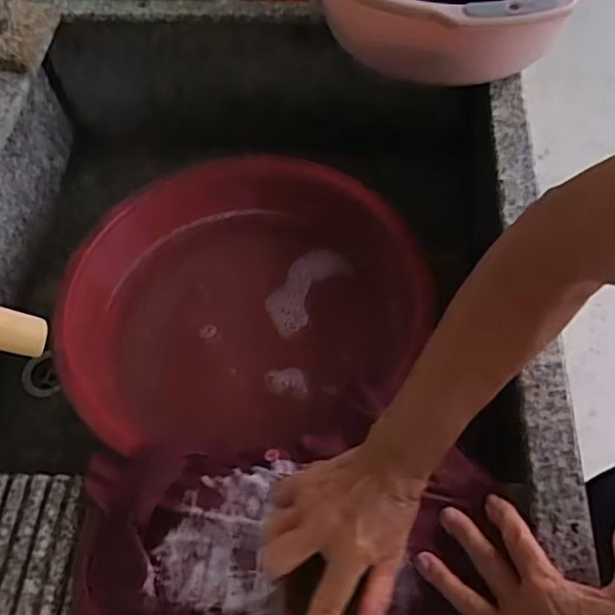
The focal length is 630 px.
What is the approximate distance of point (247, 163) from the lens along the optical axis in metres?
0.703

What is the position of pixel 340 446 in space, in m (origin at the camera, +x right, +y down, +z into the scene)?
(0.028, 0.119, 0.540)

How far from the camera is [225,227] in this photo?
740 mm

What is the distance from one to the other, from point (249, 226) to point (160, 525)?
14.33 inches

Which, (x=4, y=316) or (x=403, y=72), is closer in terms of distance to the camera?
(x=4, y=316)

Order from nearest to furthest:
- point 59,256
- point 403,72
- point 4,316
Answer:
point 4,316 < point 403,72 < point 59,256

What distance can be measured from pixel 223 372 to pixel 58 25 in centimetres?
44.0

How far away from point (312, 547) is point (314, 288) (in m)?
0.347

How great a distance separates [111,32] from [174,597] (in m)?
0.627

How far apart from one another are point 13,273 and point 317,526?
20.75 inches

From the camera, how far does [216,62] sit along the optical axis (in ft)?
2.570

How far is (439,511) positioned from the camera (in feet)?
1.522

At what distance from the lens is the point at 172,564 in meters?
0.482

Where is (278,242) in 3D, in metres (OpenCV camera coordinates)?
(-0.034, -0.077, 0.739)

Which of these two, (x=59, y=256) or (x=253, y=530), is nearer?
(x=253, y=530)

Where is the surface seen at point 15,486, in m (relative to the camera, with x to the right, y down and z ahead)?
(-0.253, 0.155, 0.545)

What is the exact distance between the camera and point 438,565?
435 mm

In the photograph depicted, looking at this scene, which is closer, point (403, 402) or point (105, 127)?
point (403, 402)

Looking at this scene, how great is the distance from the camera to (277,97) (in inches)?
32.87

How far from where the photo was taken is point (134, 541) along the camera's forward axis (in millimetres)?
491

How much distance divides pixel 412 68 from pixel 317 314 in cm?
27.1

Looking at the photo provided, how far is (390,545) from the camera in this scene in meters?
0.419

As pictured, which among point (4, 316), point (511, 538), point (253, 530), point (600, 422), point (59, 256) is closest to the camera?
point (4, 316)
